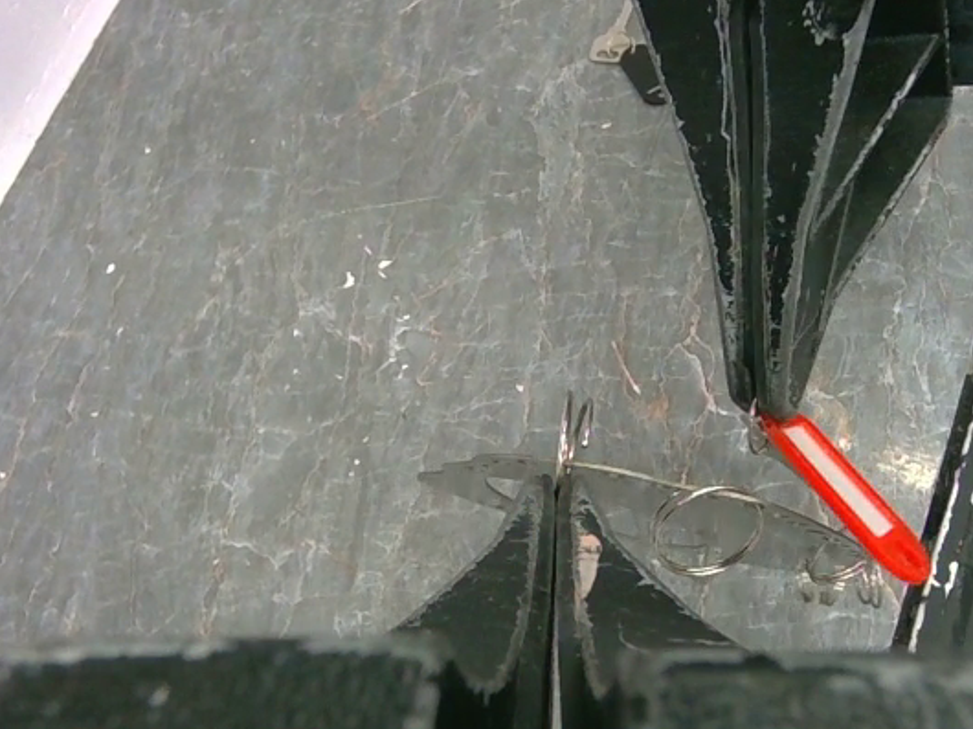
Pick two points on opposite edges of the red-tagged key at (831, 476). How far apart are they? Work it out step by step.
Real size ≈ 4.3 cm
Edge pixels: (779, 420), (926, 579)
Size in the image = √((926 - 779)² + (579 - 420)²) = 217 px
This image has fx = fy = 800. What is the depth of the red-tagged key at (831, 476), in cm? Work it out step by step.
Distance from the camera = focal length · real size / size in the image = 800 · 4.3 / 217 = 15.9 cm
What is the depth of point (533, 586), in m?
0.093
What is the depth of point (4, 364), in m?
0.562
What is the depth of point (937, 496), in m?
0.356
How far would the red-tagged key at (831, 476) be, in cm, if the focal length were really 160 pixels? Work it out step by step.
Distance from the camera = focal length · real size / size in the image = 160 · 4.3 / 217 = 3.2 cm
